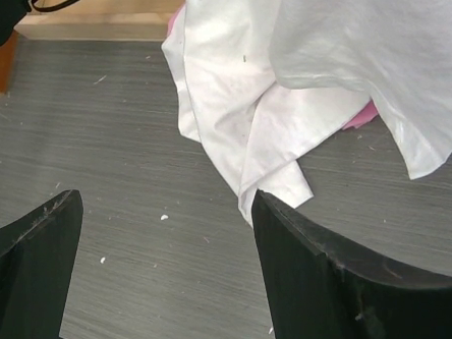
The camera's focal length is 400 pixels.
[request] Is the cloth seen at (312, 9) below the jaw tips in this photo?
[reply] No.
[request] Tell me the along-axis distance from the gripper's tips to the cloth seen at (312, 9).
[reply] 13.4 centimetres in the pointing direction.
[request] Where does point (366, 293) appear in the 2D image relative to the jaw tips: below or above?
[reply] Point (366, 293) appears below the jaw tips in the 2D image.
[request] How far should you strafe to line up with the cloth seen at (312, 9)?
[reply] 8.6 centimetres to the right, more or less.
